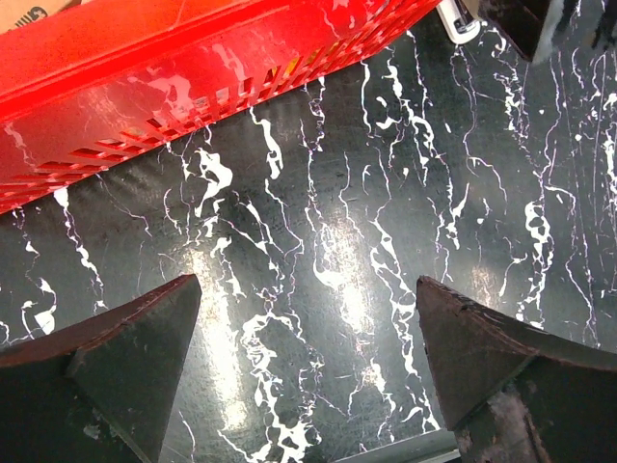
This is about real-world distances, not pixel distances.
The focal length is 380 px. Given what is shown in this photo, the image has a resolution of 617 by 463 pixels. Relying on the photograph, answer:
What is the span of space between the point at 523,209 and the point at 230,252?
0.29m

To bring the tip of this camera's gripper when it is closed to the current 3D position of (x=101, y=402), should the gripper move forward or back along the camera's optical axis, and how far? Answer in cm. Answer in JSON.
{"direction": "back", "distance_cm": 6.8}

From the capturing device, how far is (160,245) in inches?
12.71

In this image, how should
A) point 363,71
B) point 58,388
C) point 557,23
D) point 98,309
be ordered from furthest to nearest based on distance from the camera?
point 363,71 → point 98,309 → point 557,23 → point 58,388

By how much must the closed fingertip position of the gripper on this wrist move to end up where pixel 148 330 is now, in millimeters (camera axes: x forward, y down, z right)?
(-45, 7, -43)

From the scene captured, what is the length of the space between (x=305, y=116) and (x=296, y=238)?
11.0cm

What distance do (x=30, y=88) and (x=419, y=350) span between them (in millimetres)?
358

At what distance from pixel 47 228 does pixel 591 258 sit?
51.9 cm

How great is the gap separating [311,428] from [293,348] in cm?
8.0

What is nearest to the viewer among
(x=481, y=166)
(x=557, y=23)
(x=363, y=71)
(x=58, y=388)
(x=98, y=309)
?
(x=58, y=388)

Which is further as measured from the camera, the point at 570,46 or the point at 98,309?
the point at 570,46

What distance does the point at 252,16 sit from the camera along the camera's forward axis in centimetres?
11.0

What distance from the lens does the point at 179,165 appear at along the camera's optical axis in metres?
0.32

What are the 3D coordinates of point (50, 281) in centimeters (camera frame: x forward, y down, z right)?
(31.1, 3.9, -21.7)

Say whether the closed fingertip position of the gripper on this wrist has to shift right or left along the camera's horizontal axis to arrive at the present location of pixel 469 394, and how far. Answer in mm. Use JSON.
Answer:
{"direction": "right", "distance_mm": 44}

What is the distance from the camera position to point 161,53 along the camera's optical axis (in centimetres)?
10.6

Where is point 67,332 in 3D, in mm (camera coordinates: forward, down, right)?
(88, 23, -58)

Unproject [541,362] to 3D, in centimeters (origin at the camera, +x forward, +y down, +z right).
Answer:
(6.9, 2.4, 4.3)

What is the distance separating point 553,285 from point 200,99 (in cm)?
38.0

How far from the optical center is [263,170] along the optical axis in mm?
333

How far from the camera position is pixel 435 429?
37.3cm

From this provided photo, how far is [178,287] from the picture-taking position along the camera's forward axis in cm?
12.8

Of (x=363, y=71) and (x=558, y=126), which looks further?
(x=558, y=126)

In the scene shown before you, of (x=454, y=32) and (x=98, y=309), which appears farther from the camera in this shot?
(x=454, y=32)

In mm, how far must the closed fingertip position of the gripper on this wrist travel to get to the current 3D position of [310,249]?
194

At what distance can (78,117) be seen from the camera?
16.1 cm

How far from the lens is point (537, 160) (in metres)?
0.37
